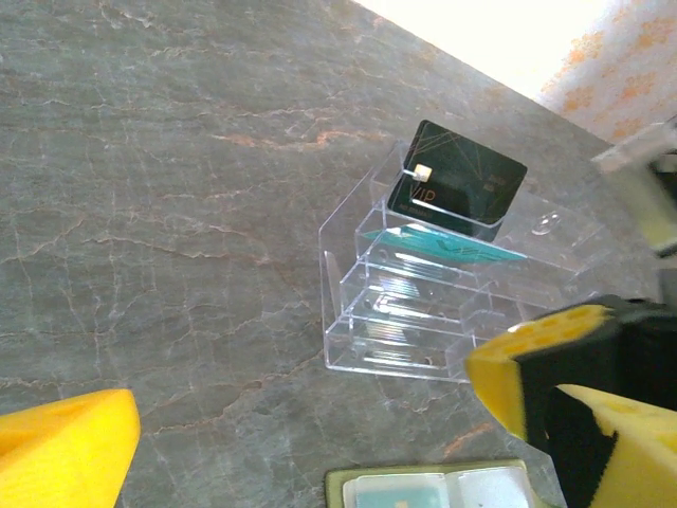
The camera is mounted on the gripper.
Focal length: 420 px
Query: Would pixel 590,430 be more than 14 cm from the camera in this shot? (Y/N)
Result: N
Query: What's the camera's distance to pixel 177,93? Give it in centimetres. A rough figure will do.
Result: Its depth is about 30 cm.
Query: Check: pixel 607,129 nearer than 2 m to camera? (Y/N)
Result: Y
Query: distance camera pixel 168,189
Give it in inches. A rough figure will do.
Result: About 10 in.
